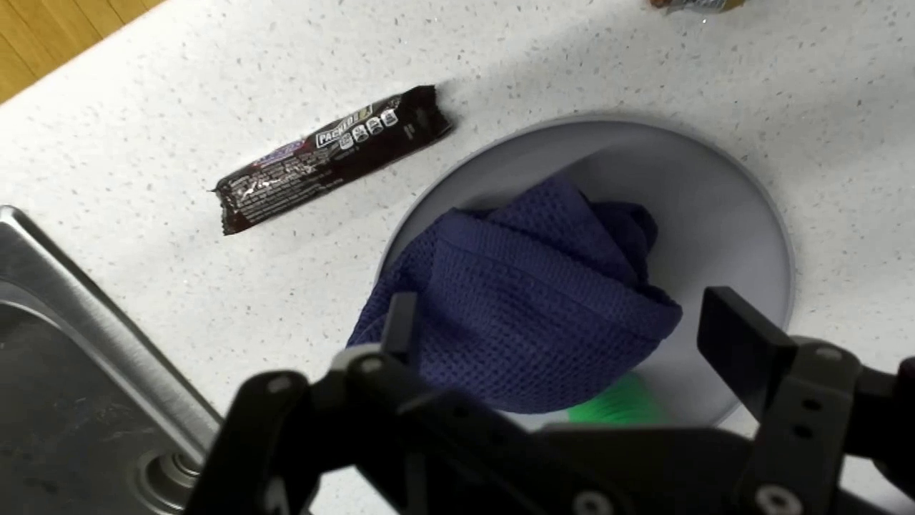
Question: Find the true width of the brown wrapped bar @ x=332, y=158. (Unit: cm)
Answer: 3.2 centimetres

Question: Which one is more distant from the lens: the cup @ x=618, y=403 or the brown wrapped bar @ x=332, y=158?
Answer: the cup

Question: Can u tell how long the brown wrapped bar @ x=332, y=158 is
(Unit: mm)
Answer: 131 millimetres

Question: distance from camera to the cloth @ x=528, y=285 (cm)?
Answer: 25.4 centimetres

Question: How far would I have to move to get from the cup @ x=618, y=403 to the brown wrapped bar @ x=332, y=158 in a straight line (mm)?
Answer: 236 millimetres

